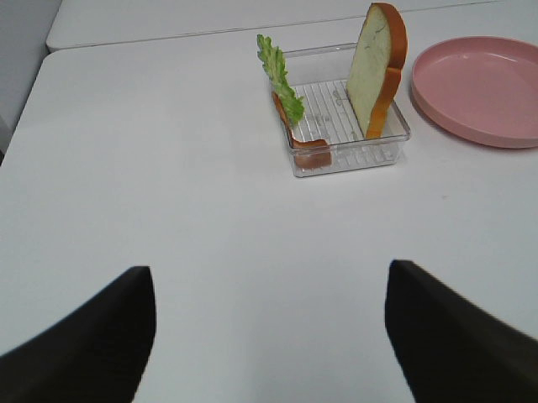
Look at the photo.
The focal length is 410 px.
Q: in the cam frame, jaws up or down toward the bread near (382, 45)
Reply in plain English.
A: Direction: up.
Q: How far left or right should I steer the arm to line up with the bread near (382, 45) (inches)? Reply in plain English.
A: 5.0 inches right.
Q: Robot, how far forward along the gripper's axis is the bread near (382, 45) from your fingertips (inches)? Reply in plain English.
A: I'd say 14.4 inches.
